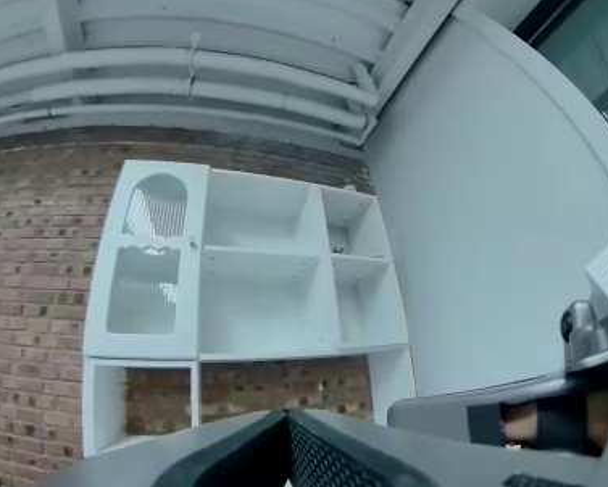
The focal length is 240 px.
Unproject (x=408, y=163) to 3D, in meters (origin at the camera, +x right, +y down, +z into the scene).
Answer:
(0.596, -0.467, 1.366)

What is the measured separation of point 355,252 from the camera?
1140 millimetres

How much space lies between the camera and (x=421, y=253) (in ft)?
3.997

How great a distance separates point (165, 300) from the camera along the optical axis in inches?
22.36

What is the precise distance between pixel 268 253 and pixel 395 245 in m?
0.905

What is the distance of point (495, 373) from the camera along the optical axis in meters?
0.751

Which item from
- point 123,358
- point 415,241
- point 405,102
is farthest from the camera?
point 405,102

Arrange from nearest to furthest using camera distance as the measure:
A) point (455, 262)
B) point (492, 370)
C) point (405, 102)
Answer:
point (492, 370), point (455, 262), point (405, 102)

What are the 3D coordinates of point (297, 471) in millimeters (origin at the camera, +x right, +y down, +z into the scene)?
(-1, 96, 76)

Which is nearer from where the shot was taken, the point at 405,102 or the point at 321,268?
the point at 321,268

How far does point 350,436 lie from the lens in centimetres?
7.0

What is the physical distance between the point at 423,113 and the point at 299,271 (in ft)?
3.763

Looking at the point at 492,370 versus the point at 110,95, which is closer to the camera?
the point at 492,370

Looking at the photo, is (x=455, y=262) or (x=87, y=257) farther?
(x=455, y=262)

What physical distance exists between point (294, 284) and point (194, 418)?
632mm

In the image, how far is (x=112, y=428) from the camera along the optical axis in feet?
1.457

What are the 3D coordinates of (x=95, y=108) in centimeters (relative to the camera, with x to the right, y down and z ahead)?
(-107.7, -78.3, 100.7)

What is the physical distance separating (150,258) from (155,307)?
142 millimetres

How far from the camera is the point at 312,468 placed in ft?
0.225

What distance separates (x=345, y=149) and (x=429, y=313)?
1.229m

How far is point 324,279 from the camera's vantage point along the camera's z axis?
78.3cm

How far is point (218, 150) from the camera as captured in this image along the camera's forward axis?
51.68 inches

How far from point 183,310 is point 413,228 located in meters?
1.185
